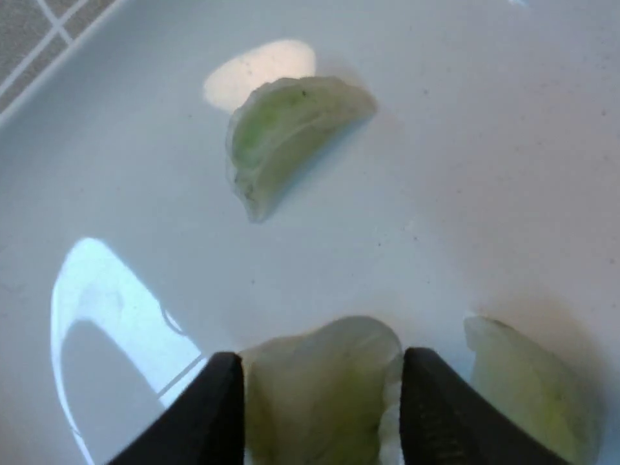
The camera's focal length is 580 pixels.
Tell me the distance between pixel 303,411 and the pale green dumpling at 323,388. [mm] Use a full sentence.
The distance from pixel 303,411 to the pale green dumpling at 323,388 is 6 mm.

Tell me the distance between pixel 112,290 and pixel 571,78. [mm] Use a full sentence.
The distance from pixel 112,290 to pixel 571,78 is 150 mm.

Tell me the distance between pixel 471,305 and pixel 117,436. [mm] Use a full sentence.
The distance from pixel 471,305 to pixel 117,436 is 128 mm.

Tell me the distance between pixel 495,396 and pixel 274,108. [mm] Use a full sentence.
The distance from pixel 495,396 to pixel 274,108 is 96 mm.

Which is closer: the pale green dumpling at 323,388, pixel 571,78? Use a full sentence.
Comparing how far the pale green dumpling at 323,388 and pixel 571,78 are from the camera, the nearer is the pale green dumpling at 323,388.

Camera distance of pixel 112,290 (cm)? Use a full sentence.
From the lens, pixel 112,290 is about 19.5 cm away.

